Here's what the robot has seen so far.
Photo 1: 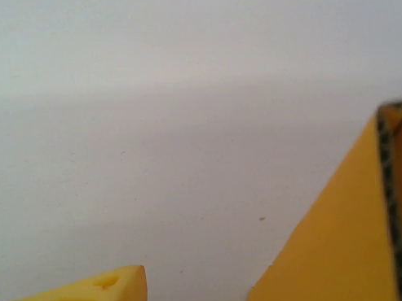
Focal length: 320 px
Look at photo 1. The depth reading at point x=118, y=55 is twenty centimetres.
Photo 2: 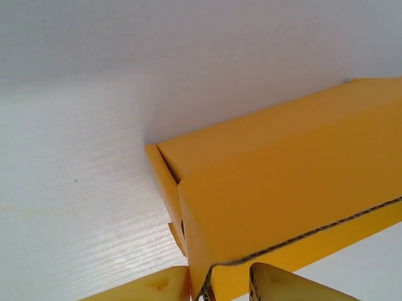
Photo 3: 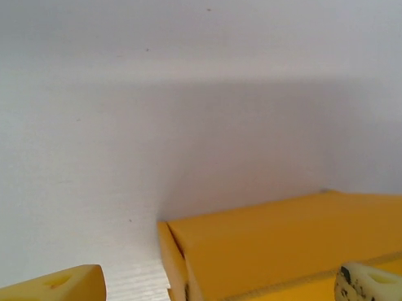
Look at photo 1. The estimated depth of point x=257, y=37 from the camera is twenty-one centimetres.
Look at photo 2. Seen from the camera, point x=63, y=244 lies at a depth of twenty centimetres.
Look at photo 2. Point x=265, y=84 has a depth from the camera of twenty-one centimetres.
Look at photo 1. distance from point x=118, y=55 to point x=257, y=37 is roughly nine centimetres
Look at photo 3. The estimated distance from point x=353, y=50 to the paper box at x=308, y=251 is twenty centimetres.
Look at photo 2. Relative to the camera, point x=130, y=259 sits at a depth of twenty-one centimetres.
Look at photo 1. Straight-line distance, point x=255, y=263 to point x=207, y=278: two centimetres.
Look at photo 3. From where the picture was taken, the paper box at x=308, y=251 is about sixteen centimetres away.
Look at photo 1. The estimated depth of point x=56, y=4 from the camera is twenty-three centimetres.
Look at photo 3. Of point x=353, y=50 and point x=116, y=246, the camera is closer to point x=116, y=246.
